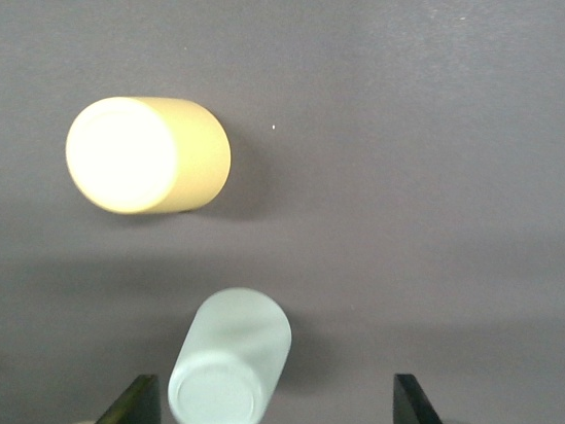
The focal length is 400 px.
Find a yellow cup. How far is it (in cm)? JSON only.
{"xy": [142, 154], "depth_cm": 19.2}
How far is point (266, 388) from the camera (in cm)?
21.4
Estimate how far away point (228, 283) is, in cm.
29.8
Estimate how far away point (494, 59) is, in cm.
25.8
